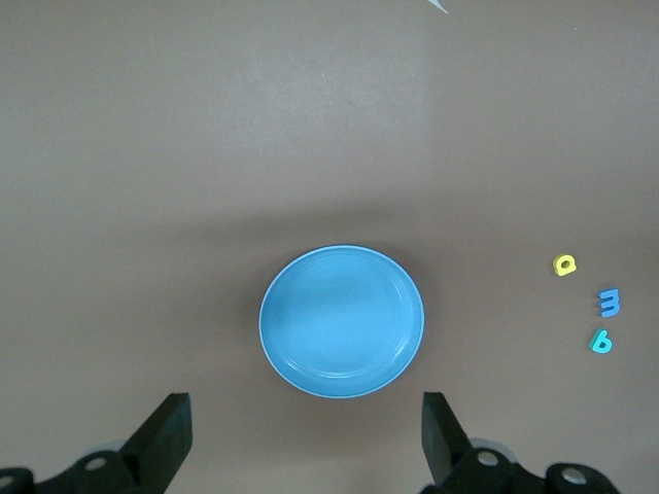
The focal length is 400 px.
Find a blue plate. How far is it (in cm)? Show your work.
Pixel: (342, 319)
Opposite edges: (259, 321), (423, 321)
Apparent span = 423 − 259 = 164 px
True span ≈ 19.8 cm
Distance = focal length × true span / apparent span = 400 × 19.8 / 164 = 48.3 cm
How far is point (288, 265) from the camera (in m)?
0.451
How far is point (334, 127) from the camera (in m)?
0.446
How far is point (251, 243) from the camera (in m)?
0.473
